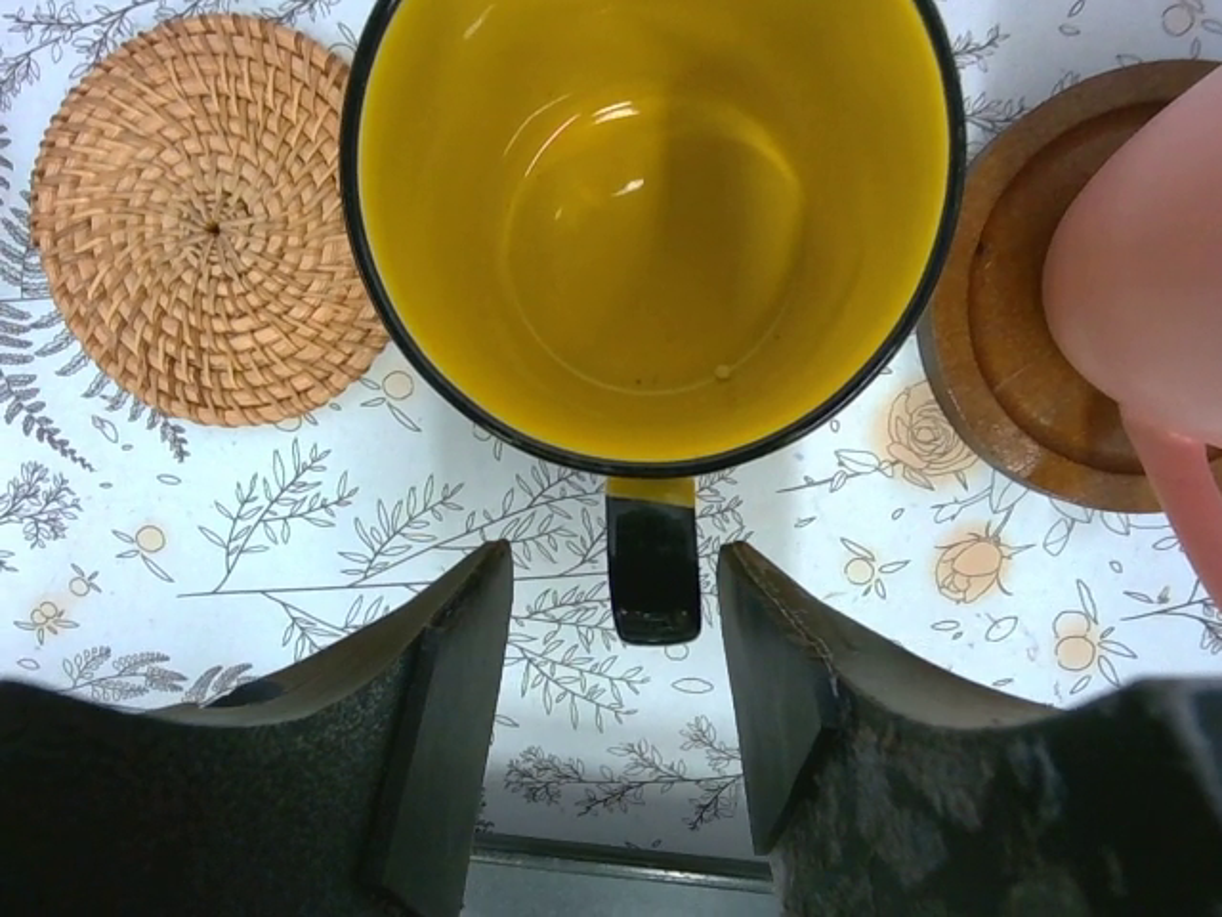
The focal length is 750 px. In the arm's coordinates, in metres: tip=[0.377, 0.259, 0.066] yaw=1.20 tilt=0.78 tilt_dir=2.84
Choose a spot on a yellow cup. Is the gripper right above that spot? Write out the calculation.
Yellow cup: pixel (650, 209)
Where the gripper would land: (614, 560)
Error right in the picture ≈ 0.007 m
Error up in the picture ≈ 0.071 m
Picture right, in the arm's axes = (cos(yaw), sin(yaw)) = (cos(1.20), sin(1.20)) = (0.362, 0.932)
Picture up, in the arm's axes = (-sin(yaw), cos(yaw)) = (-0.932, 0.362)
Move = error right * picture right + error up * picture up = 0.007 * (0.362, 0.932) + 0.071 * (-0.932, 0.362) = (-0.064, 0.032) m
Goal = tip + move = (0.377, 0.259) + (-0.064, 0.032) = (0.313, 0.291) m
Length of the move = sqrt((-0.064)^2 + 0.032^2) = 0.072 m
Lined up (within 0.02 m)? 0.072 >= 0.02, so no
